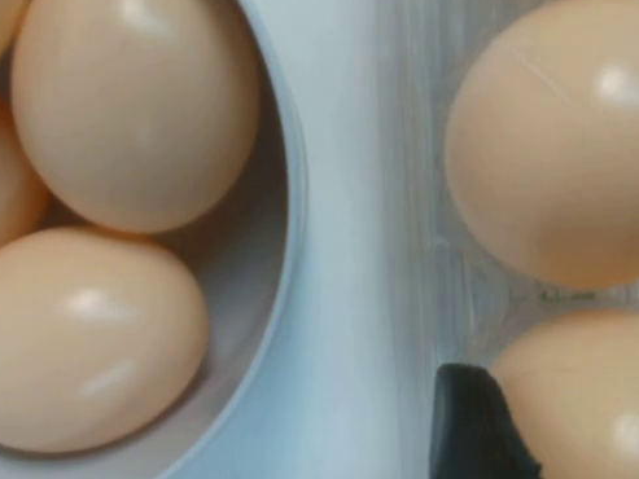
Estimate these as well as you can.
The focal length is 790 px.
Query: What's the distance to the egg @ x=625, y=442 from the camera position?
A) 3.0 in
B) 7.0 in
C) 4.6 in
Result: C) 4.6 in
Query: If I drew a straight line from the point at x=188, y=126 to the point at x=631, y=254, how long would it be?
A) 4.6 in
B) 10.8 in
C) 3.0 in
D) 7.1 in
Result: C) 3.0 in
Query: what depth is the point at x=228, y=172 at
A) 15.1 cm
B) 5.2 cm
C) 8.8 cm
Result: A) 15.1 cm
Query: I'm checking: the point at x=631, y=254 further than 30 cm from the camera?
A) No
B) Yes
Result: A) No
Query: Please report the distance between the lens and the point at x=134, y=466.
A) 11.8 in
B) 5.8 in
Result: B) 5.8 in
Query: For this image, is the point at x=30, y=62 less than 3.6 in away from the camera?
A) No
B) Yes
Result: A) No
